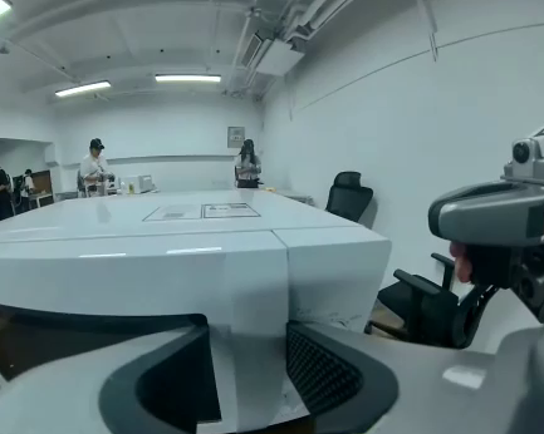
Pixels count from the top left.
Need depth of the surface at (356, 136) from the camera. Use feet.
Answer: 6.6
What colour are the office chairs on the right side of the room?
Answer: The office chairs are black.
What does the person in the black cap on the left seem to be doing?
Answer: They seem to be standing and working with something on the table in front of them.
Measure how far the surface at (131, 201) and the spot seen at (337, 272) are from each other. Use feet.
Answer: 0.6
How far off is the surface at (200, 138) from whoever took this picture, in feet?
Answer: 14.6
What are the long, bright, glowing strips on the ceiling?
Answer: They are ceiling lights.
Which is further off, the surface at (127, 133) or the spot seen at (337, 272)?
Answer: surface at (127, 133)
